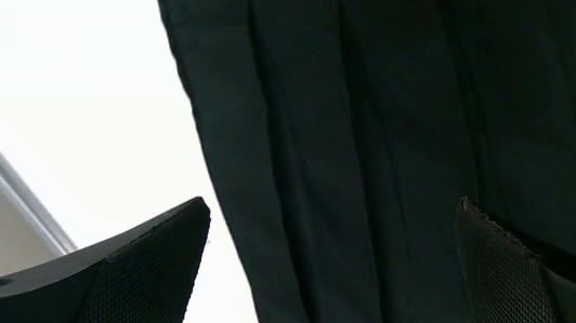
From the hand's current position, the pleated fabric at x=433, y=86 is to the right.
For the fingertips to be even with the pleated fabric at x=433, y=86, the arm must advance 83 millimeters.
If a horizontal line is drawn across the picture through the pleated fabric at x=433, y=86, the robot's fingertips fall below it.
